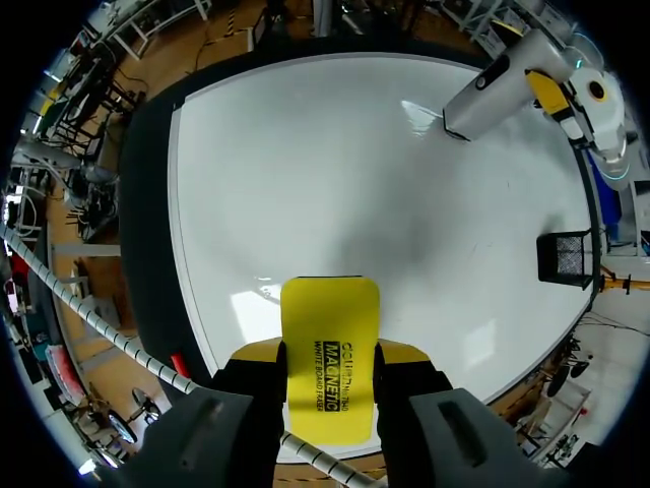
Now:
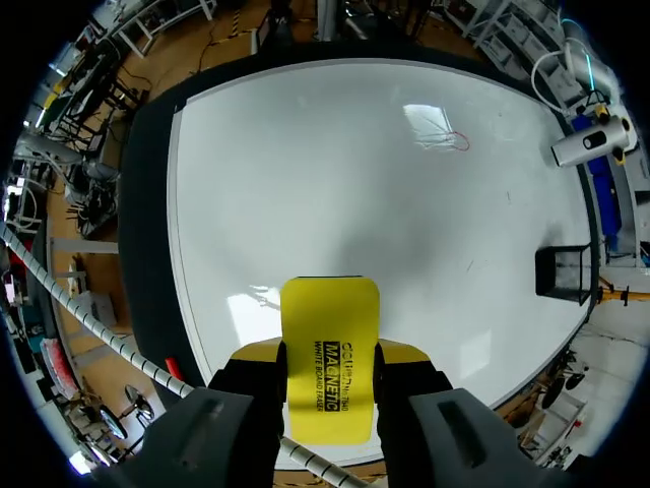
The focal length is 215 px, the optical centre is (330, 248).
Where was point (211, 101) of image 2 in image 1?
[210, 98]
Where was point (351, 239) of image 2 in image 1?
[353, 232]
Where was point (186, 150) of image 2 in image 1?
[185, 150]
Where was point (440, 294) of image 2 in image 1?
[441, 285]
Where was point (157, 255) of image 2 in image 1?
[160, 255]
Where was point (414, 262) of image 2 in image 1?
[415, 254]
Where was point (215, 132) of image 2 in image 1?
[214, 131]
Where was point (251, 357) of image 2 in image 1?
on the gripper
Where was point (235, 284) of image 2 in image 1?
[238, 281]
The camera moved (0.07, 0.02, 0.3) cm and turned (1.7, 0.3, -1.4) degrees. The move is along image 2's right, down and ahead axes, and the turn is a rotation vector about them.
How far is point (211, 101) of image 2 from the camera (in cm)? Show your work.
In image 1: (210, 98)
Lens distortion: too large to triangulate
Depth ≈ 21.4 cm
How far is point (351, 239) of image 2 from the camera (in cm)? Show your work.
In image 1: (353, 232)
Lens distortion: small
Without the rotation = (353, 232) rotated by (-1.7, -0.3, 1.4) degrees = (352, 239)
Parallax in x = 352 - 351 = 1 px, too small to triangulate
Depth ≈ 21.3 cm
